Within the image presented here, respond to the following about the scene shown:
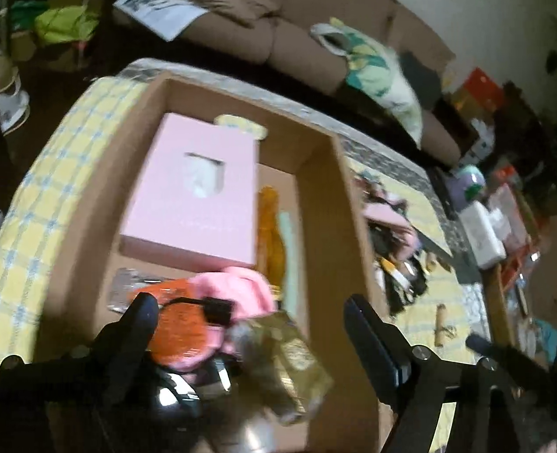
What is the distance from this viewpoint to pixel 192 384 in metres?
0.151

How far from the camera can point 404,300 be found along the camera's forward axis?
370 millimetres

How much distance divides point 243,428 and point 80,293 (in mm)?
144

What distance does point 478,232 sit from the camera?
581mm

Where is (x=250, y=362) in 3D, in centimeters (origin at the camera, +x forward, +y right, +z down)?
(16.2, -1.7, 9.0)

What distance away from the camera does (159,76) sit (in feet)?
0.773

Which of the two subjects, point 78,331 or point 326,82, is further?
point 326,82

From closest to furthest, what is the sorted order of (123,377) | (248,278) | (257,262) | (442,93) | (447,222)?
(123,377) → (248,278) → (257,262) → (447,222) → (442,93)

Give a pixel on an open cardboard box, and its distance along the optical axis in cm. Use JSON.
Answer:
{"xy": [344, 222], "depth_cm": 26.8}

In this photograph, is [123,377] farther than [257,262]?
No

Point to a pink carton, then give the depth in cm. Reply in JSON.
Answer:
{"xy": [191, 196], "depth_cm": 23.8}

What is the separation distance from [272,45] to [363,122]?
50.2 cm

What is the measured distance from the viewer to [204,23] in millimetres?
701

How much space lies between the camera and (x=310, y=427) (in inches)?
8.20

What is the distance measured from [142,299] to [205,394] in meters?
0.106

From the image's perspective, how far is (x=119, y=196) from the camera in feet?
0.647

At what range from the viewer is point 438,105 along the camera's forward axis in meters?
1.495

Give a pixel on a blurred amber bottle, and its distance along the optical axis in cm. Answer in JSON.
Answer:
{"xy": [296, 362], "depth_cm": 16.7}

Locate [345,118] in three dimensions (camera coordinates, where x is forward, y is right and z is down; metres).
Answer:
(1.054, 0.292, -0.453)

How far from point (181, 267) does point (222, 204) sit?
70 mm
